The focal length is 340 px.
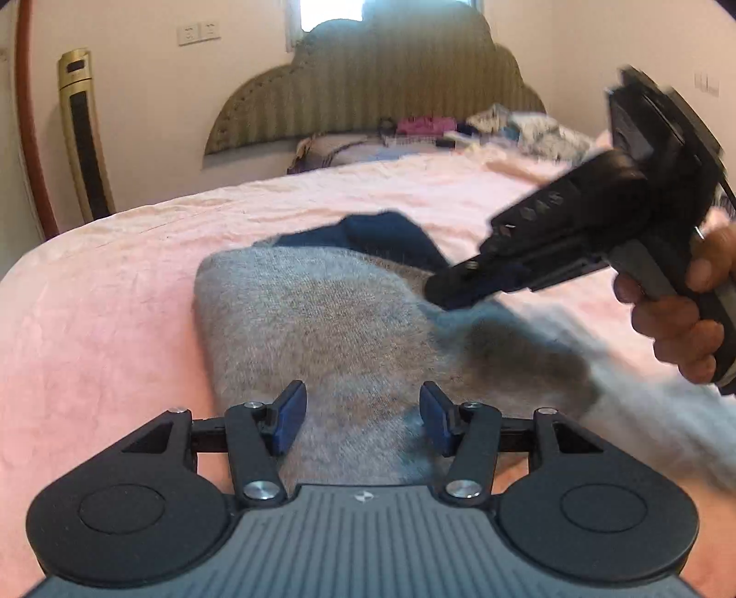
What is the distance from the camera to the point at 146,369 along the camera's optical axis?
208mm

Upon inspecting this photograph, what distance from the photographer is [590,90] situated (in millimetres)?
1503

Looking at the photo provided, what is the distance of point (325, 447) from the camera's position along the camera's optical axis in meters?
0.13

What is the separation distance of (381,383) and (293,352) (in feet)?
0.15

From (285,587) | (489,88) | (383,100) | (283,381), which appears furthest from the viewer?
(489,88)

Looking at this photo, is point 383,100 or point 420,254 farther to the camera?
point 383,100

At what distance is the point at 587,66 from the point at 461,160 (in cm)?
181.9

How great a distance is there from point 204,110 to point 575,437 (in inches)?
56.37

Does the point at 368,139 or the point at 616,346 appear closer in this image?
the point at 616,346

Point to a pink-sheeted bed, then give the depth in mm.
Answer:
(115, 299), 282 mm

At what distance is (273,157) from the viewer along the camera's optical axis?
130.7 centimetres

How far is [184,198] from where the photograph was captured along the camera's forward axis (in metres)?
0.55

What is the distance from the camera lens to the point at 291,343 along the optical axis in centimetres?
17.2

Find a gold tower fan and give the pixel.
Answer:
(85, 134)

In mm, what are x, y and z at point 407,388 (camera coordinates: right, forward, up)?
(21, 158, -39)

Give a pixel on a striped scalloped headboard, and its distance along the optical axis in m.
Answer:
(368, 106), 1.351 m

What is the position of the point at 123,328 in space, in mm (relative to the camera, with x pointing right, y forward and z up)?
(-206, 245, -21)

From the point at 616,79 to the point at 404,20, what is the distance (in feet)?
4.50

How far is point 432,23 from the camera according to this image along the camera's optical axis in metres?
1.23

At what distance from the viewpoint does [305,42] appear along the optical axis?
108.4 cm
